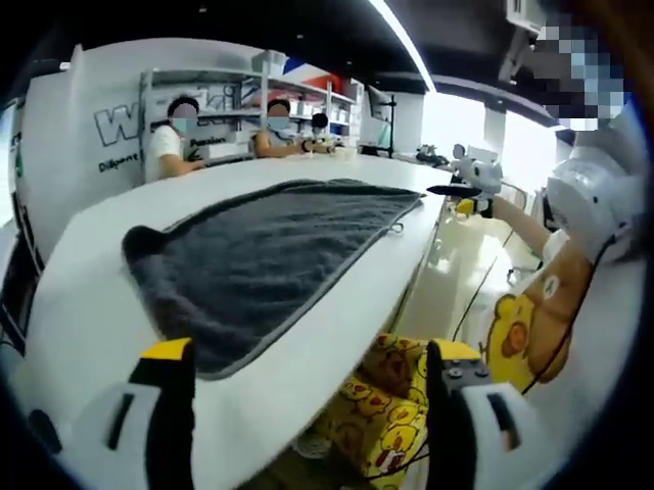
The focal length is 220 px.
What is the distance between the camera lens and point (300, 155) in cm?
155.9

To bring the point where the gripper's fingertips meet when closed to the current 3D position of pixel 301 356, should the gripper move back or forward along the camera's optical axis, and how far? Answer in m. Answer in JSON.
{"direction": "forward", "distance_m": 0.037}

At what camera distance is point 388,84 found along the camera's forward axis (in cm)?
505.2

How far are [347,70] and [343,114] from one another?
57.91 inches

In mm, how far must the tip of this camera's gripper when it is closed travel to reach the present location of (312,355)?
57

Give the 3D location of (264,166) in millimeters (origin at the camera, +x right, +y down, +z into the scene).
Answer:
(-294, -409, 1039)

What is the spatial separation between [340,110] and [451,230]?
4032mm

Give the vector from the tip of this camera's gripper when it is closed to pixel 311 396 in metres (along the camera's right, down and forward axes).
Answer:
(-0.005, 0.059, 0.005)

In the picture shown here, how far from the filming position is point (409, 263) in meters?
0.294

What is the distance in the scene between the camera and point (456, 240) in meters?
2.345

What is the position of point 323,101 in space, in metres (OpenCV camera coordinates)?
(0.057, -3.326, 4.164)

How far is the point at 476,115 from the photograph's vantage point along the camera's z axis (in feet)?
13.809

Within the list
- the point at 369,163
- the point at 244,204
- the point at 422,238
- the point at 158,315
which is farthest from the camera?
the point at 369,163

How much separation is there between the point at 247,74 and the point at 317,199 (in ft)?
9.803

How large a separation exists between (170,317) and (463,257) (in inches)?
98.08

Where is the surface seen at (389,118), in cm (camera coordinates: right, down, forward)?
(83.4, -153.8, 218.7)

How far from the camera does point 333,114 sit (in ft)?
14.889

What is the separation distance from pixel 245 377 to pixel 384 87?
7.415m

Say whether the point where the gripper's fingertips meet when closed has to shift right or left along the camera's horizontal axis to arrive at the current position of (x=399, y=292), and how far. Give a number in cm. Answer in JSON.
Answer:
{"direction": "right", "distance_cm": 9.4}

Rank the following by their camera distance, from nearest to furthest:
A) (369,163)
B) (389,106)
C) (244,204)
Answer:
(244,204) → (369,163) → (389,106)

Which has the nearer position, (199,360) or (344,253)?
(199,360)

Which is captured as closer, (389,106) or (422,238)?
(422,238)

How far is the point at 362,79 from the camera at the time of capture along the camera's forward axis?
15.971 feet

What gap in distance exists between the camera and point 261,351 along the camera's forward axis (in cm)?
15.9

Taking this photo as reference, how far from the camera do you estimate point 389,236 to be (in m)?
0.370

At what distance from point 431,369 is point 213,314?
188 millimetres

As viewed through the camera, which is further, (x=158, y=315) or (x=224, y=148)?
(x=224, y=148)
